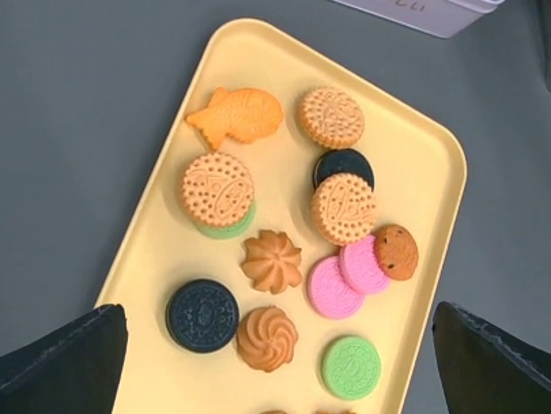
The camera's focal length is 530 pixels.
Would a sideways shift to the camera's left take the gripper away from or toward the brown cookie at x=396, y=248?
away from

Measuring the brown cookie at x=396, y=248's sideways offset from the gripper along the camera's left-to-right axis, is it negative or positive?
positive

